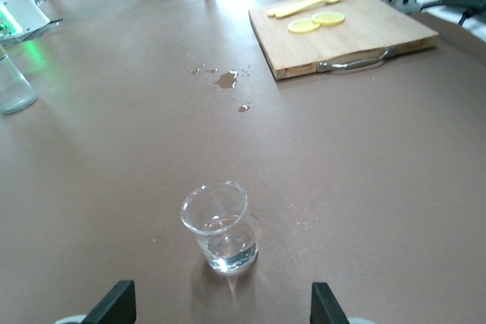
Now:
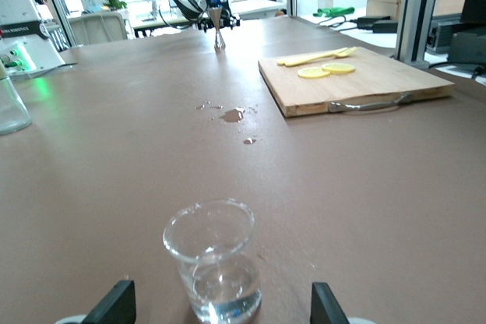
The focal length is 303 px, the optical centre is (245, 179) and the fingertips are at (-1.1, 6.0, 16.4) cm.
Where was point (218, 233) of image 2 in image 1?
[222, 205]
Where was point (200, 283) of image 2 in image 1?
[211, 245]
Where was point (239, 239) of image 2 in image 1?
[238, 210]
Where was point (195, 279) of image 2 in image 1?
[208, 244]
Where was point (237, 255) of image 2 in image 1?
[238, 223]
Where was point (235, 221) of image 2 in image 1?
[234, 197]
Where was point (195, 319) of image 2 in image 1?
[210, 268]
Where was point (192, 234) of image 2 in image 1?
[201, 208]
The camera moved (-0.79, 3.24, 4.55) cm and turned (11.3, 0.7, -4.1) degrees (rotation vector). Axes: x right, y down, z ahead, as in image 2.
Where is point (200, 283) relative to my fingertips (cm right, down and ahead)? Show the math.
Match in image 1: (211, 245)
Lens distortion: small
With the camera's turn undone = (211, 245) rotated by (-11.3, -0.7, 4.1) degrees = (198, 308)
Shift in y = 308 − 283 = 25 px
Pixels from centre = 308 − 179 = 129 px
Depth = (focal length × move down − pixels from centre × move ahead) / shift = (303 × 3.24 − 129 × 4.55) / 25 = (981.72 − 586.95) / 25 = 394.77 / 25 = 15.8 cm
Right of the camera = (x − centre x) × depth / focal length = (200 − 245) × 15.8 / 303 = -2.3 cm
Down from the camera = (y − centre y) × depth / focal length = (283 − 179) × 15.8 / 303 = 5.4 cm
Offset = (right, down, depth) − fingertips = (-2.3, 5.4, 15.8) − (-1.1, 6.0, 16.4) = (-1.2, -0.6, -0.6) cm
Between the fingers? yes
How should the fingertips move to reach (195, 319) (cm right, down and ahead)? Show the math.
Match in image 1: (210, 268)
Lens distortion: small
With the camera's turn undone = (210, 268) rotated by (-11.3, -0.7, 4.1) degrees = (194, 335)
Shift in y = 335 − 319 = 16 px
Pixels from centre = 335 − 179 = 156 px
Depth = (focal length × move down − pixels from centre × move ahead) / shift = (303 × 3.24 − 156 × 4.55) / 16 = (981.72 − 709.8) / 16 = 271.92 / 16 = 17.0 cm
Right of the camera = (x − centre x) × depth / focal length = (195 − 245) × 17.0 / 303 = -2.8 cm
Down from the camera = (y − centre y) × depth / focal length = (319 − 179) × 17.0 / 303 = 7.9 cm
Offset = (right, down, depth) − fingertips = (-2.8, 7.9, 17.0) − (-1.1, 6.0, 16.4) = (-1.7, 1.9, 0.6) cm
Between the fingers? no
